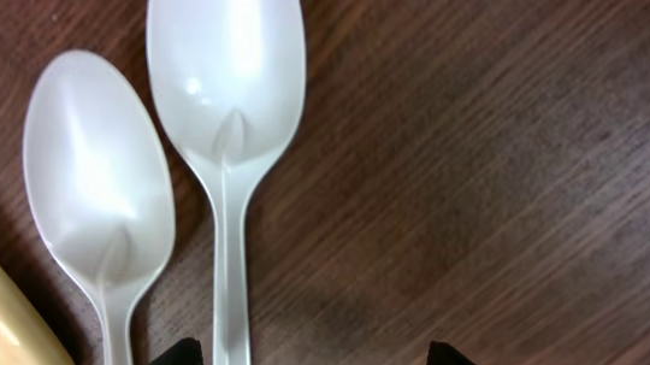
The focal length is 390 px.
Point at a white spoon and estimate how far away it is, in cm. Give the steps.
Location: (96, 178)
Edges: (43, 237), (172, 194)
Span in pixels = √((172 − 43)² + (237 − 194)²) = 136 px
Physical span ≈ 3.5 cm
Depth = focal length × physical span ÷ span in pixels = 390 × 3.5 ÷ 136 = 10.0 cm
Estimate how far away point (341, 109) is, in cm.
10.2
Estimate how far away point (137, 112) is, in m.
0.092
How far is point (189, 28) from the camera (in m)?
0.091
